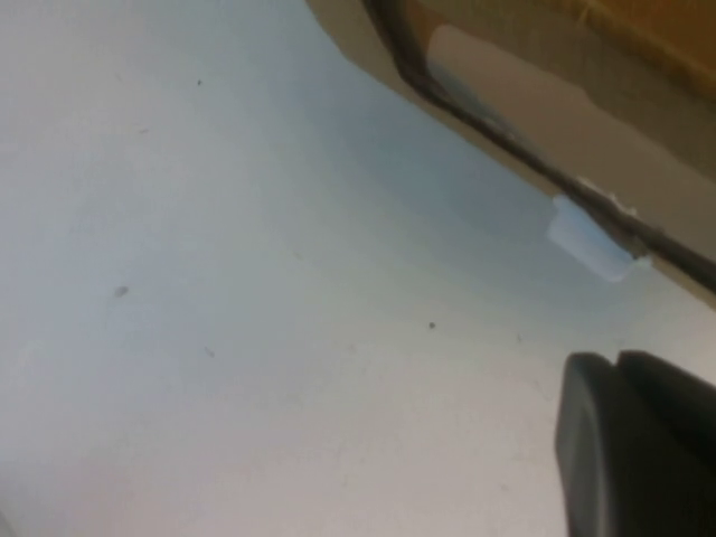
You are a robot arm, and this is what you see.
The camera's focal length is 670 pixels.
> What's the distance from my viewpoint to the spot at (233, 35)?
51.5 cm
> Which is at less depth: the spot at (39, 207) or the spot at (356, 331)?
The spot at (356, 331)
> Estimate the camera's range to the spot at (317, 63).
48.6 cm
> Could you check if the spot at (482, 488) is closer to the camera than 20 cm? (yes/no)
No
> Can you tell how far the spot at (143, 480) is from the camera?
38.6 cm
